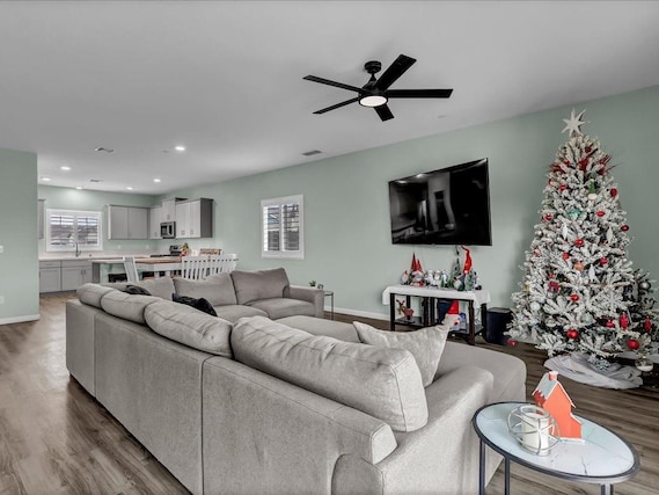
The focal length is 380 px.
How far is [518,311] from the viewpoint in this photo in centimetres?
377

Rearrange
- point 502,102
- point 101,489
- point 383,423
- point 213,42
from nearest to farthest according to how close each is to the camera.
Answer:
point 383,423 → point 101,489 → point 213,42 → point 502,102

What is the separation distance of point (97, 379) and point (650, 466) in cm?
335

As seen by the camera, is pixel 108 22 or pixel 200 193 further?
pixel 200 193

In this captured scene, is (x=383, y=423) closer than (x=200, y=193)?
Yes

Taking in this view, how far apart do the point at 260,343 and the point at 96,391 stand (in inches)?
73.0

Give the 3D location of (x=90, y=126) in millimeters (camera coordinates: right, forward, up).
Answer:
(-2845, 4396, 1435)

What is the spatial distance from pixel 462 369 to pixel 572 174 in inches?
105

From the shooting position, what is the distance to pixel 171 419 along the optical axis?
177 cm

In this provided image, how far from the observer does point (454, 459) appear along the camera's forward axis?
1.34 meters

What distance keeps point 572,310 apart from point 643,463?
149 cm

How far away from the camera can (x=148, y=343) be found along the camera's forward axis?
194 cm

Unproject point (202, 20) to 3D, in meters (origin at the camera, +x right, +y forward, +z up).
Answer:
(-0.82, 2.39, 1.46)

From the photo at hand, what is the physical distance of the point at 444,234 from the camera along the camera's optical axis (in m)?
4.79

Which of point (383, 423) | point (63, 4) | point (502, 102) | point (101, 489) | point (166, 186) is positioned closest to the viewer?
point (383, 423)

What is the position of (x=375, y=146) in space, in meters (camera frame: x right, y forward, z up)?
(0.69, 5.65, 1.50)

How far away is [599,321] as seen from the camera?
10.9 feet

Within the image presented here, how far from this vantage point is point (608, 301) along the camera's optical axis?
3240mm

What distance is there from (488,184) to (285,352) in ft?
12.1

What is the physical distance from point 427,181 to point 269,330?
3.85 m

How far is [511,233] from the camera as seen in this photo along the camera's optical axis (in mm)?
4467

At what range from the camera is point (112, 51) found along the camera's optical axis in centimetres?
273

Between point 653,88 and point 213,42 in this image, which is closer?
point 213,42
